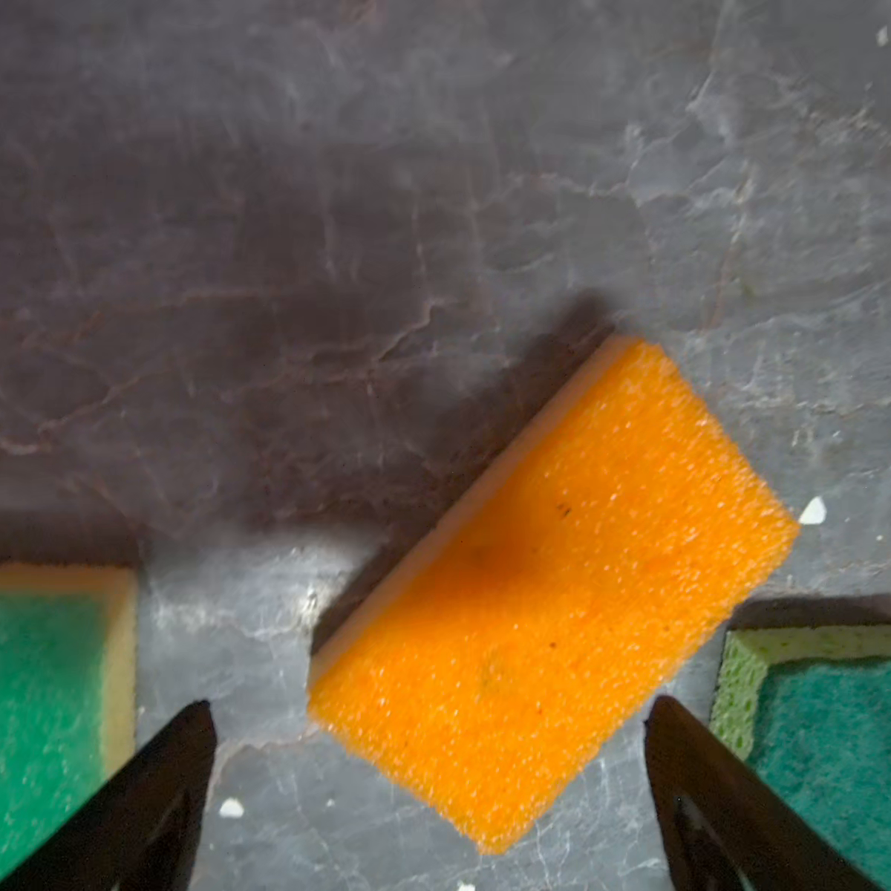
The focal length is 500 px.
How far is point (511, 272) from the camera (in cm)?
12.7
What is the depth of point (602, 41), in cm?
12.0
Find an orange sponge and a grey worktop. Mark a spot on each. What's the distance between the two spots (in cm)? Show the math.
Orange sponge: pixel (556, 587), depth ≈ 12.7 cm
Grey worktop: pixel (263, 231), depth ≈ 11.6 cm
Difference in the image plane ≈ 10.7 cm
Depth difference = 12.7 - 11.6 = 1.1 cm
Distance = sqrt(difference in the image plane^2 + depth difference^2) = sqrt(10.7^2 + 1.1^2) = 10.8 cm
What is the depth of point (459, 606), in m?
0.12
